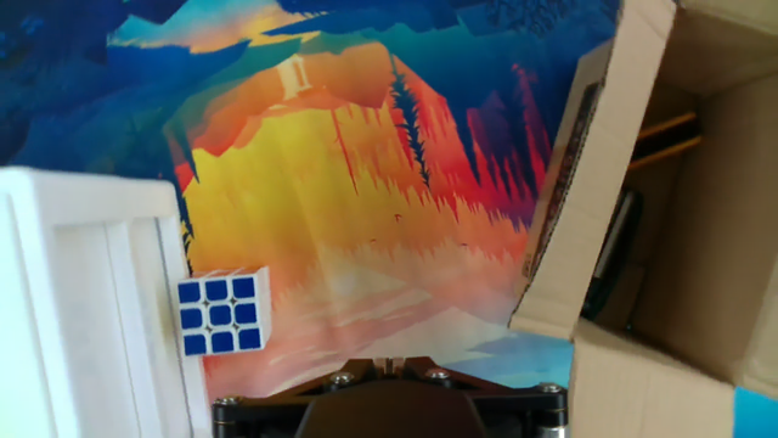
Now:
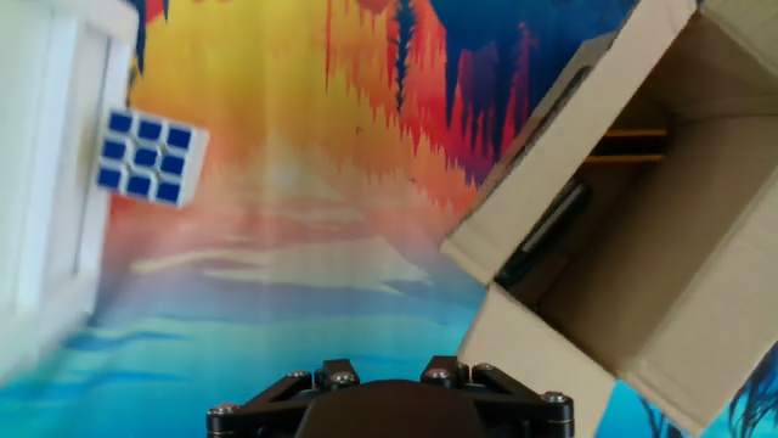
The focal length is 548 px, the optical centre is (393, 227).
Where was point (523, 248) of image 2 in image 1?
[595, 276]
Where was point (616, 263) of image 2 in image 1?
[693, 260]
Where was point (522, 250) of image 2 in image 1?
[595, 277]
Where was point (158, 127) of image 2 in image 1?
[222, 282]
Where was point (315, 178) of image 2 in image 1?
[373, 274]
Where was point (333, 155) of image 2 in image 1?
[382, 247]
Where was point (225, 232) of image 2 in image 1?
[309, 352]
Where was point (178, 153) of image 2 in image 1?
[247, 299]
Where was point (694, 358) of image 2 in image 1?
out of view
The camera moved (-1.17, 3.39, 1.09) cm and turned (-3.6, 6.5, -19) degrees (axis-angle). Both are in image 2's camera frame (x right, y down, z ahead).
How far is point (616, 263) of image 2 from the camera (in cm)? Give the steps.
Same point in image 1: (693, 260)
Lens distortion: small
Corrected for the turn = (693, 260) rotated by (3.6, -6.5, 19) degrees = (596, 306)
Disparity in y = 306 - 263 = 43 px
Pixels from centre = 306 - 227 = 79 px
Depth = (focal length * move down - pixels from centre * move ahead) / disparity = (548 * 3.39 - 79 * 1.09) / 43 = (1857.72 - 86.11) / 43 = 1771.61 / 43 = 41.2 cm
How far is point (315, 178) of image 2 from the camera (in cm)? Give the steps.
Same point in image 1: (373, 274)
Lens distortion: small
Corrected for the turn = (373, 274) rotated by (3.6, -6.5, 19) degrees = (303, 221)
Disparity in y = 221 - 178 = 43 px
Pixels from centre = 221 - 227 = -6 px
Depth = (focal length * move down - pixels from centre * move ahead) / disparity = (548 * 3.39 - (-6) * 1.09) / 43 = (1857.72 - (-6.54)) / 43 = 1864.26 / 43 = 43.4 cm
